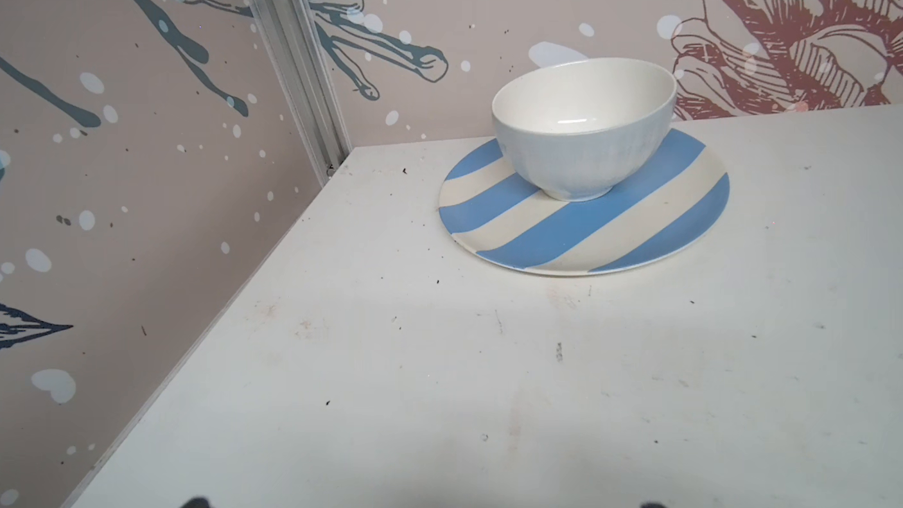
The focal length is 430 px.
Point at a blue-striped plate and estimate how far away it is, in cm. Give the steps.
Location: (536, 233)
Edges: (439, 212), (728, 197)
Size in the image = √((728 - 439)² + (212 - 197)²) = 289 px
Actual size ≈ 19.3 cm
Depth = focal length × actual size / size in the image = 430 × 19.3 / 289 = 28.7 cm
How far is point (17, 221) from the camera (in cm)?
26.1
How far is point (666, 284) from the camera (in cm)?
24.6
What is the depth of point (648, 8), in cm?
37.2
